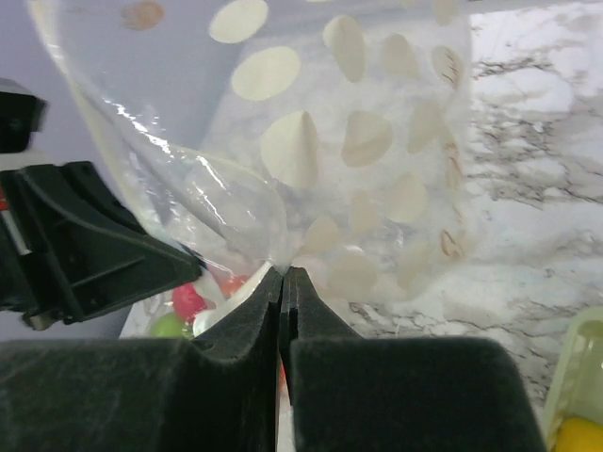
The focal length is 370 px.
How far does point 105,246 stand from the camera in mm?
228

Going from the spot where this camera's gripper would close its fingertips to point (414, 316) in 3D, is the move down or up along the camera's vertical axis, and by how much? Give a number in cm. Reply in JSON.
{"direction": "down", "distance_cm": 7.8}

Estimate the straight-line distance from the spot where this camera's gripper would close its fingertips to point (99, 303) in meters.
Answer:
0.151

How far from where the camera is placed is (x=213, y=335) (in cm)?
8.1

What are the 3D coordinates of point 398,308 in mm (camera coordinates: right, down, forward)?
(105, 90, 411)

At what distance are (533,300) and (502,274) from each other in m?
0.035

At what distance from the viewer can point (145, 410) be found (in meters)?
0.030

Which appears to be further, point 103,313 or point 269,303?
point 103,313

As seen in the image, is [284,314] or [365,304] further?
[365,304]

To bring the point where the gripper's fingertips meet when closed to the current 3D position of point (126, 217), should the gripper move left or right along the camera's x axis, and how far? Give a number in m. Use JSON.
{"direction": "left", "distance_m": 0.107}

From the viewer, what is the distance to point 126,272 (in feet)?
0.757

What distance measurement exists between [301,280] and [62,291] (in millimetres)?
181

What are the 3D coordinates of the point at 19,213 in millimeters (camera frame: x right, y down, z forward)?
(-167, -9, 215)

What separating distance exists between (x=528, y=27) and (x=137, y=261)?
18.51 inches

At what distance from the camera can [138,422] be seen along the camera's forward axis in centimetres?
3.0

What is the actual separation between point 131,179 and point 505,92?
0.397 metres

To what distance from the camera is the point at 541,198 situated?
355 millimetres

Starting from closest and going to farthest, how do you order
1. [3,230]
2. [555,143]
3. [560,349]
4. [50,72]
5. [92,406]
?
[92,406] < [3,230] < [560,349] < [555,143] < [50,72]

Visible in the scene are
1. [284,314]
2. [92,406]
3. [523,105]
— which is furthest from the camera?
[523,105]

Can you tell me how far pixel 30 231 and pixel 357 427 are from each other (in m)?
0.252

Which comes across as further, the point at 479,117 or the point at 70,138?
the point at 70,138

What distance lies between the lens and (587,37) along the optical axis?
0.372 m

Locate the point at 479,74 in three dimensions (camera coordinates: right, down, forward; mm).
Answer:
(207, -180, 432)

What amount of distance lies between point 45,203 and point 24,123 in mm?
61

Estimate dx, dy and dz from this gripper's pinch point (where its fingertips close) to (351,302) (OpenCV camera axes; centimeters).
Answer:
(6.5, 7.2, 29.8)

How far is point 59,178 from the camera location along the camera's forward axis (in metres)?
0.229

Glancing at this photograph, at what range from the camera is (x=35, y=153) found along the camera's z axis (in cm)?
25.7
